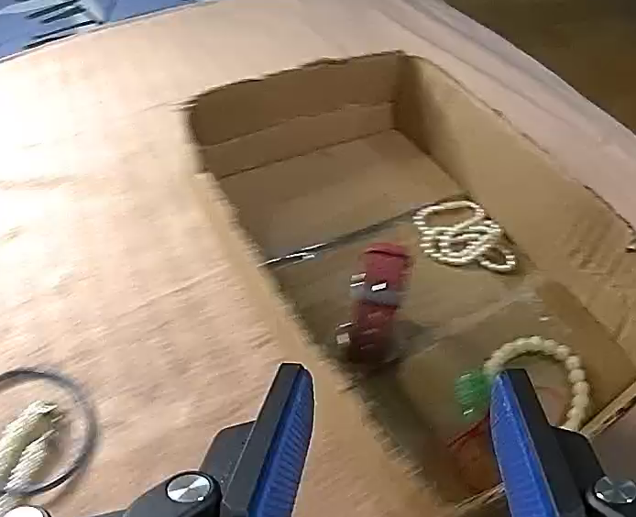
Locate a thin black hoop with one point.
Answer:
(30, 374)

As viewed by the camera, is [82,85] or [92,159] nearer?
[92,159]

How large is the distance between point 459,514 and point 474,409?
3.27 inches

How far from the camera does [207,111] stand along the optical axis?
0.320 meters

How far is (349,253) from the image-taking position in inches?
12.51

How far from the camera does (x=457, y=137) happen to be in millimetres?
351

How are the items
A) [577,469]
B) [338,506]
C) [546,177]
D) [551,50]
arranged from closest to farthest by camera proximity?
[577,469]
[338,506]
[546,177]
[551,50]

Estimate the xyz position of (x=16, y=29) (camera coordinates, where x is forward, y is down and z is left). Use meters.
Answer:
(0.531, -0.246, 0.346)

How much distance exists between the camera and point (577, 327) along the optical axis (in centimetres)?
28.5

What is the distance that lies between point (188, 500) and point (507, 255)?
27.7 centimetres

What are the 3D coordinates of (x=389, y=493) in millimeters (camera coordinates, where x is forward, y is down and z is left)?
(210, 93, -26)

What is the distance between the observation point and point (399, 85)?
1.240 ft

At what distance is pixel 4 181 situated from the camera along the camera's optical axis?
0.348m

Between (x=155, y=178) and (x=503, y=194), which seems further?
(x=155, y=178)

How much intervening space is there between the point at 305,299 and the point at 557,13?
154.4 cm

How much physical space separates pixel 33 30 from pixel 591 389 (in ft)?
2.004

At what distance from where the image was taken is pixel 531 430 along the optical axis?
90mm

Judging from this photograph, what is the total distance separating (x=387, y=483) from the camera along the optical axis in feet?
0.675
